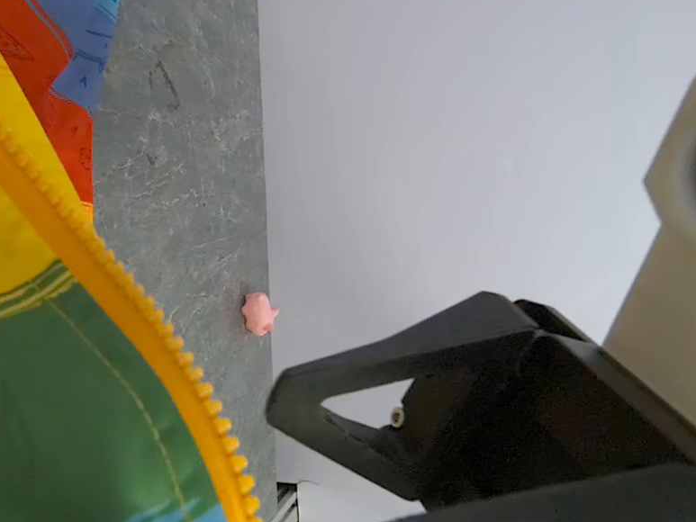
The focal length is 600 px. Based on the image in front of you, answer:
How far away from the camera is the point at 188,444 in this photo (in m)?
0.093

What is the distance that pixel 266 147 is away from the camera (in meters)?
0.751

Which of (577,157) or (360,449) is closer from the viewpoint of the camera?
(360,449)

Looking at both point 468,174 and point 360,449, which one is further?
point 468,174

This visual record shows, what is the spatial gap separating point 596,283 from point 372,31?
0.352 metres

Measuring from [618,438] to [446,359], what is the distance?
4.0cm

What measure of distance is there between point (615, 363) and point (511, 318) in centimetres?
2.5

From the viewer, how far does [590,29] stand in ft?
2.320

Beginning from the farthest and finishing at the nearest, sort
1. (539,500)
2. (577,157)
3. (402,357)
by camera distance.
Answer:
(577,157) > (402,357) > (539,500)

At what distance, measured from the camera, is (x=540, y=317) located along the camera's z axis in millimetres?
178

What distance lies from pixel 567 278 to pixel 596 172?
0.340 feet

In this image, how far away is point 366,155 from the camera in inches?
29.09

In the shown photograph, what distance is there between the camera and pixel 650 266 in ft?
0.521

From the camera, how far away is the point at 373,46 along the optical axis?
0.737 metres

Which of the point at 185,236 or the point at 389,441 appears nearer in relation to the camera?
the point at 389,441

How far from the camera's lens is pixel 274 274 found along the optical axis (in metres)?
0.751

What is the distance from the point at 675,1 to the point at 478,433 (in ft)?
2.106

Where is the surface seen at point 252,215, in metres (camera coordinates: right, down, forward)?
(-0.107, -0.045, 0.666)

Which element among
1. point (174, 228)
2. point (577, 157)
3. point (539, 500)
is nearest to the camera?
point (539, 500)

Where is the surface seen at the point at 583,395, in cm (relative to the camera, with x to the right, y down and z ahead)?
(5.3, 3.0, 15.5)

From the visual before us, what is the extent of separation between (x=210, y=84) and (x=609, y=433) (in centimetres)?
50.1

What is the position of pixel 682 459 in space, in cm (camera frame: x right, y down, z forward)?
(6.3, 3.7, 13.2)

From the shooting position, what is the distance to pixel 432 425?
0.578ft
